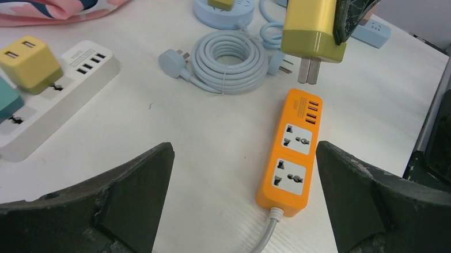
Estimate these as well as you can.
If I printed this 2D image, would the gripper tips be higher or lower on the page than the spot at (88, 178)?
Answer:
In the 2D image, the gripper tips appear higher than the spot at (88, 178).
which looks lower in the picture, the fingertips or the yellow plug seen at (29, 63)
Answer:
In the picture, the fingertips appear lower than the yellow plug seen at (29, 63).
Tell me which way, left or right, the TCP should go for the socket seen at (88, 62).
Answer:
That's left.
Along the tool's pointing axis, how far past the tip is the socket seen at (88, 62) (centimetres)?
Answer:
Estimated 16.0 cm.
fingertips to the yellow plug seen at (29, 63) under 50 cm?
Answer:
Yes.
